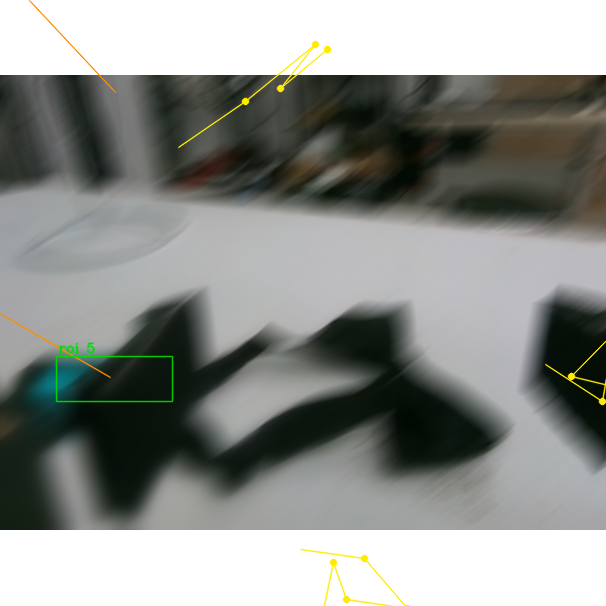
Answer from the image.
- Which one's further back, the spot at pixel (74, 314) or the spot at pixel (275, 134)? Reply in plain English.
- The spot at pixel (275, 134) is further.
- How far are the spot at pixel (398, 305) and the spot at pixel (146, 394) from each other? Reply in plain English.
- The distance is about 20.8 cm.
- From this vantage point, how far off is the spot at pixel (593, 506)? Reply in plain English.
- I'd say 13.7 cm.
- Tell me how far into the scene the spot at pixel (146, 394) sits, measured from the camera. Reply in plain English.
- The spot at pixel (146, 394) sits about 7.5 cm away.
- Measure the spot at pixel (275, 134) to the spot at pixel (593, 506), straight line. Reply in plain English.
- Roughly 371.6 cm in a straight line.
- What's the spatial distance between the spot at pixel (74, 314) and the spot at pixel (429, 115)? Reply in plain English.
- ~132.9 cm
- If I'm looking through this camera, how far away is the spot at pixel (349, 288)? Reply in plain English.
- Approximately 28.7 cm.
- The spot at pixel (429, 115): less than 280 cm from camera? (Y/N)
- Y
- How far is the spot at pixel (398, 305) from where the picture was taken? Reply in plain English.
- Roughly 26.2 cm from the viewpoint.
